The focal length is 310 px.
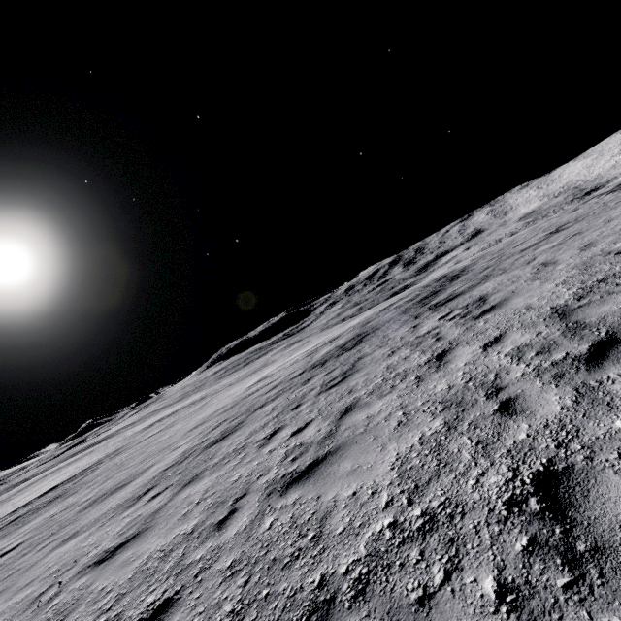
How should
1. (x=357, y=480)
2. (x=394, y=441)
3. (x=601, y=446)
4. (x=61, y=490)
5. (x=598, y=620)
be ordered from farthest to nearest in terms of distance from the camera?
(x=61, y=490) → (x=394, y=441) → (x=357, y=480) → (x=601, y=446) → (x=598, y=620)

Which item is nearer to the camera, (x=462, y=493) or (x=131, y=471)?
(x=462, y=493)

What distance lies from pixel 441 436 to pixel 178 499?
564cm

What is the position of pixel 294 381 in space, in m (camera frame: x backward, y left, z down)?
(-12.43, 0.64, 2.85)

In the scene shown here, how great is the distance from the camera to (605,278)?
5695 millimetres

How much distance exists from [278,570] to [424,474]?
67.9 inches

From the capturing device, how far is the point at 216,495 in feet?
18.2

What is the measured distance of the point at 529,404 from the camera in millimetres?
3445

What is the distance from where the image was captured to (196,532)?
15.2ft

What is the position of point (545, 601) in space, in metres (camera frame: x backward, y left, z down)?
(-1.76, -1.34, 1.65)

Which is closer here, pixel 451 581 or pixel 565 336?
pixel 451 581

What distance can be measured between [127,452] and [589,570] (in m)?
21.8

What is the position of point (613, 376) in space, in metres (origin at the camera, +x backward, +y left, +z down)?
(-3.17, -3.09, 0.68)

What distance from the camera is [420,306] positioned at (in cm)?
1401

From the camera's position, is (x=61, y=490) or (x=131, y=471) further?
(x=61, y=490)

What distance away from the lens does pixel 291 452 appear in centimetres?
562

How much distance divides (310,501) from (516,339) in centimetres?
418

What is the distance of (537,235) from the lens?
17250 mm

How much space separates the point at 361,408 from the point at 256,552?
2.99m

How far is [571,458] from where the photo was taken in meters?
2.53

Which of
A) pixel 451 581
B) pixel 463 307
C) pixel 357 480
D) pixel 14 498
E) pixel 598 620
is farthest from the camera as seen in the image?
pixel 14 498

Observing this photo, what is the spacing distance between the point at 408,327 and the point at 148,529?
8900 mm

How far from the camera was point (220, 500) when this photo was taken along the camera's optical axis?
5.26 m
